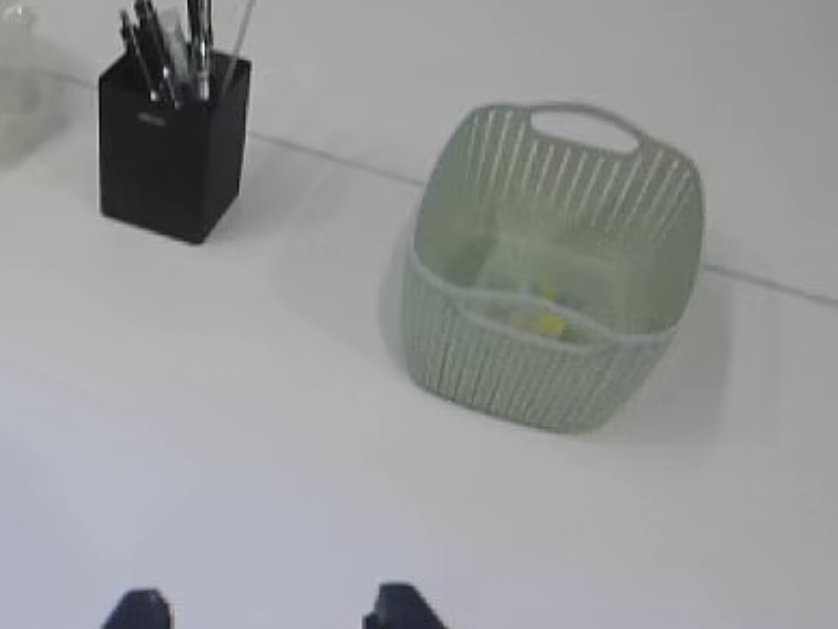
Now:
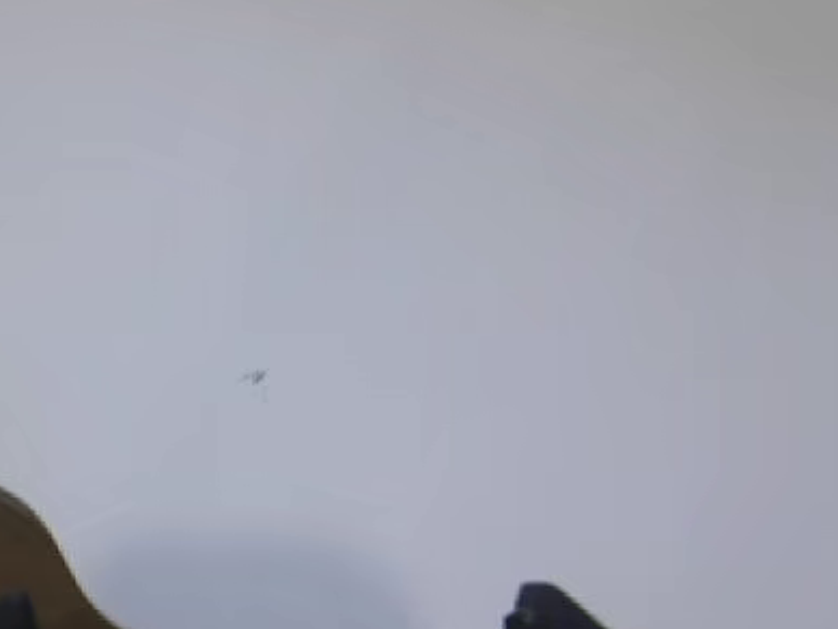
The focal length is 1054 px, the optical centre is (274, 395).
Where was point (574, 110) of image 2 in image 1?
[325, 553]
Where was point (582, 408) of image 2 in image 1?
out of view
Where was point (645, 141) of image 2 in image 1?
[377, 580]
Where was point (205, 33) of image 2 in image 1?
[37, 476]
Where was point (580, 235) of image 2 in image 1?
out of view
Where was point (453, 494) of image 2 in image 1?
out of view
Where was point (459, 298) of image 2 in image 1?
out of view
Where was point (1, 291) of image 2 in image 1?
out of view
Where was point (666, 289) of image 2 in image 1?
out of view
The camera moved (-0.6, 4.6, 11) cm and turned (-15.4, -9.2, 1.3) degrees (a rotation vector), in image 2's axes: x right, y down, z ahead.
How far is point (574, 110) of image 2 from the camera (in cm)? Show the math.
Same point in image 1: (325, 553)
Lens distortion: small
Without the rotation = (325, 553) rotated by (15.4, 9.2, -1.3) degrees = (498, 264)
Disparity in y = 264 - 110 = 154 px
Pixels from centre = 264 - 395 = -131 px
Depth = (focal length * move down - pixels from centre * move ahead) / disparity = (1054 * 4.6 - (-131) * 11) / 154 = (4848.4 - (-1441)) / 154 = 6289.4 / 154 = 40.8 cm
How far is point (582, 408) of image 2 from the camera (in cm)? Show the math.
Same point in image 1: out of view, so can't triangulate
Depth by eye ~ 35.6 cm
